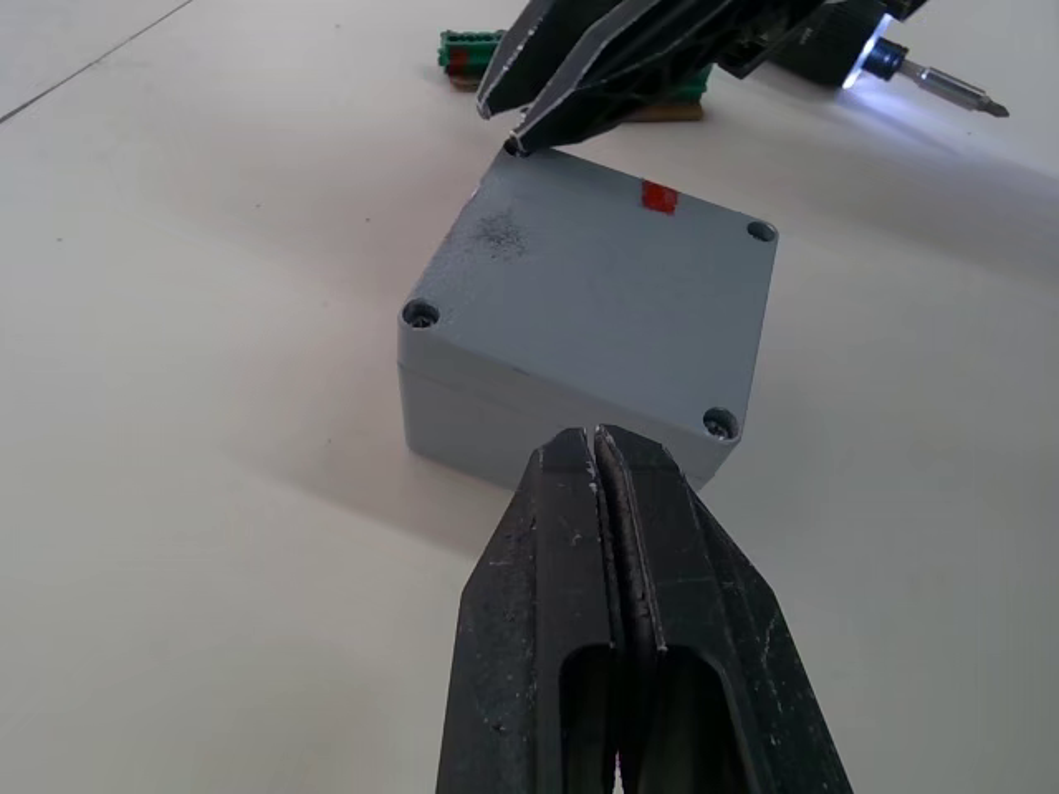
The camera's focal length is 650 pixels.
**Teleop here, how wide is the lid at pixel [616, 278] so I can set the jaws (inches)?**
Approx. 2.9 in

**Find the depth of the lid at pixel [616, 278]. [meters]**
Approx. 0.146 m

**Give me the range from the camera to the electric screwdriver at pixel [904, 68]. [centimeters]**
Approx. 28.7 cm

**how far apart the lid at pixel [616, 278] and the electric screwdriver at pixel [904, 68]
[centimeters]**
Approx. 23.7 cm

